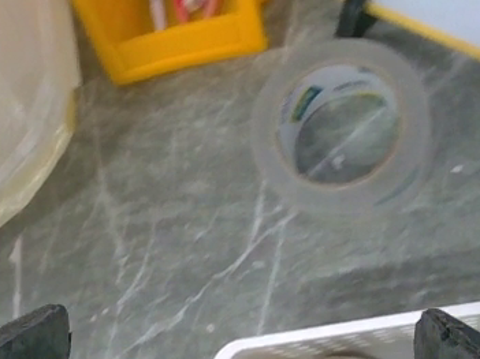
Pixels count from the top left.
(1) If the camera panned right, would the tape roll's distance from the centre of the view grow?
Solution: No.
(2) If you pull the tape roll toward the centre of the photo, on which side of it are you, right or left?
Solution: Left.
